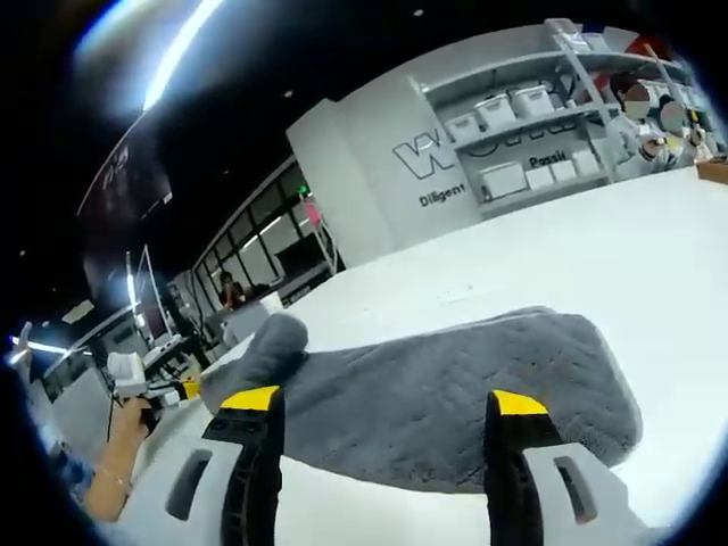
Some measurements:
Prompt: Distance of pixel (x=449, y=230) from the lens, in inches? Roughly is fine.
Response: Around 98 in.

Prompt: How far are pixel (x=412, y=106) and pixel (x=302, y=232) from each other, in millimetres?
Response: It comes to 2564 mm.

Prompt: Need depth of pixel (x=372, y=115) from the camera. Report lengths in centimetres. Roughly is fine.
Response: 225 cm.

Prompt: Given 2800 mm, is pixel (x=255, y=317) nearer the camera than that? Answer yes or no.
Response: Yes.

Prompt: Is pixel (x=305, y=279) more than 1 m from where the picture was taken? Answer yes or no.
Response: Yes.

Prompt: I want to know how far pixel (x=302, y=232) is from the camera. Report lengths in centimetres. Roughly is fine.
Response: That's 375 cm.

